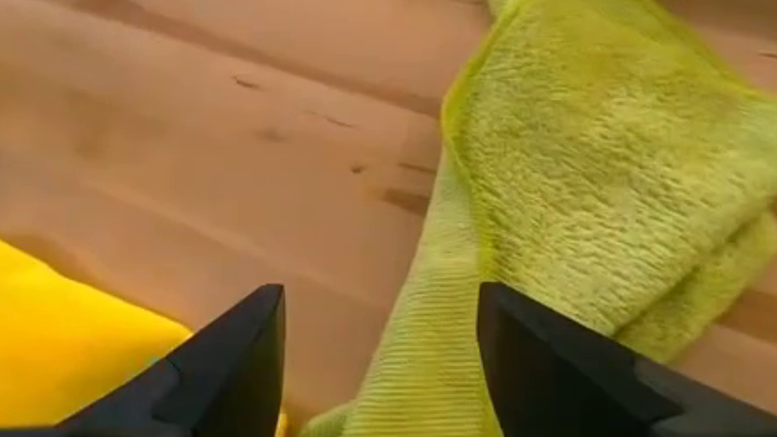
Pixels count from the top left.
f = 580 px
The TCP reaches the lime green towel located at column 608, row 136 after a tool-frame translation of 9.6 centimetres to the right, 0.4 centimetres up and 12.2 centimetres forward.
